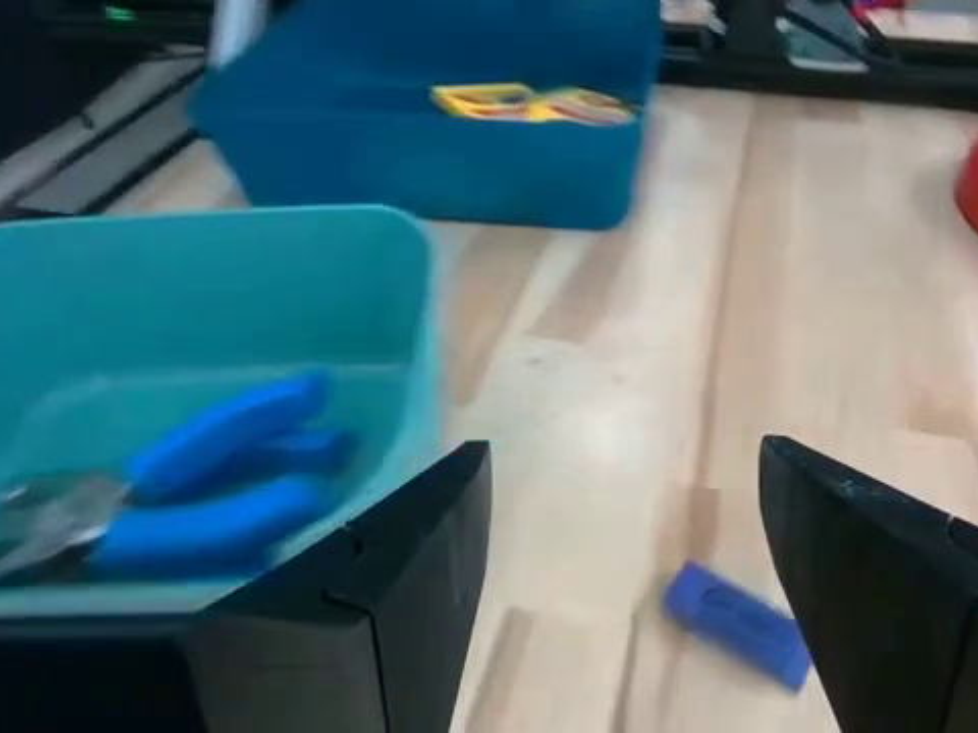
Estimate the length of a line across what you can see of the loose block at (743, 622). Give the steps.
Actual size ~ 2.1 cm
Opposite edges: (725, 652), (759, 597)
Size in pixels = sqrt((759 - 725)**2 + (652 - 597)**2) = 65 px
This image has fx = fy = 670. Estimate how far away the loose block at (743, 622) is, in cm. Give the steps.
Distance from the camera = focal length * actual size / size in pixels = 670 * 2.1 / 65 = 21.6 cm
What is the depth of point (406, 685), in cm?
6.7
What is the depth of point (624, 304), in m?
0.336
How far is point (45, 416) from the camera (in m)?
0.286
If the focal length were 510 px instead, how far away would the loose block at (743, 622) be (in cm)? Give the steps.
Distance from the camera = focal length * actual size / size in pixels = 510 * 2.1 / 65 = 16.5 cm
